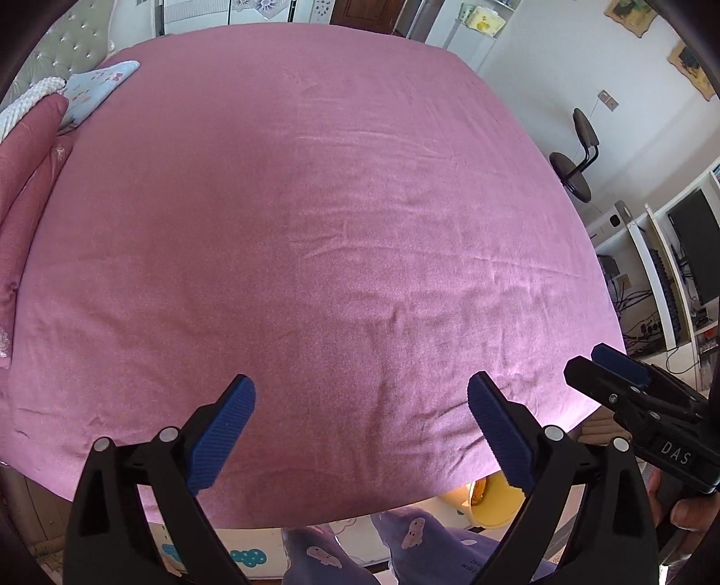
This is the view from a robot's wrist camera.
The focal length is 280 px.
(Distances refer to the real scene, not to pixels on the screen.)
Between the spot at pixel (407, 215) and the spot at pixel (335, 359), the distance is 29.3cm.
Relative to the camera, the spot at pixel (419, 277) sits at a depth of 44.7cm.
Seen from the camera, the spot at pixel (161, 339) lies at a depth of 32.1cm.
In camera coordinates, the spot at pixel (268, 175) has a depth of 45.8cm.
